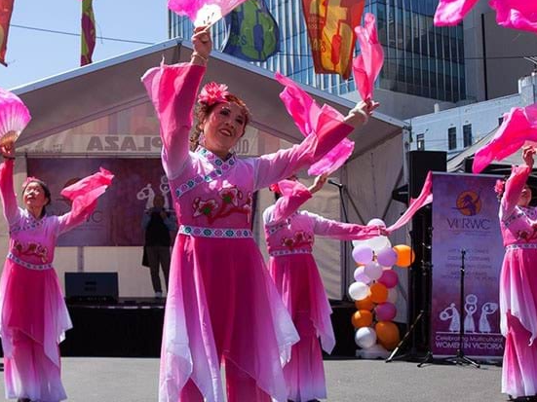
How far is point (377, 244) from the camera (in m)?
10.469
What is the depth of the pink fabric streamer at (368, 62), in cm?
367.0
